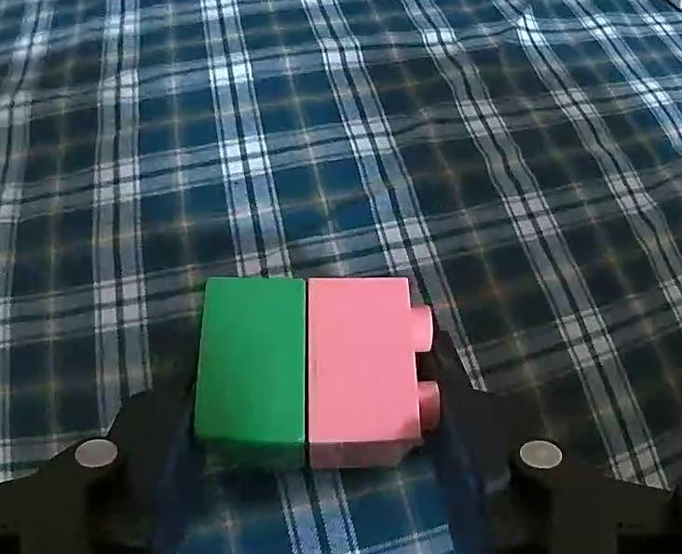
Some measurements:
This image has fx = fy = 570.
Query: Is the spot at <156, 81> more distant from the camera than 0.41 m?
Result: No.
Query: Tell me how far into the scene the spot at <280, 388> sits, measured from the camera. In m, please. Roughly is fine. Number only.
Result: 0.10
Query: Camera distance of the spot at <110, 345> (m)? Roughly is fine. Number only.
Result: 0.13
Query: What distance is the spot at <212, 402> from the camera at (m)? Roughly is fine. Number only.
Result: 0.09
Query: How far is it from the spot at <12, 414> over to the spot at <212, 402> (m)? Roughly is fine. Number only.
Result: 0.06
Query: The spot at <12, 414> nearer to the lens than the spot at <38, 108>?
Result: Yes.
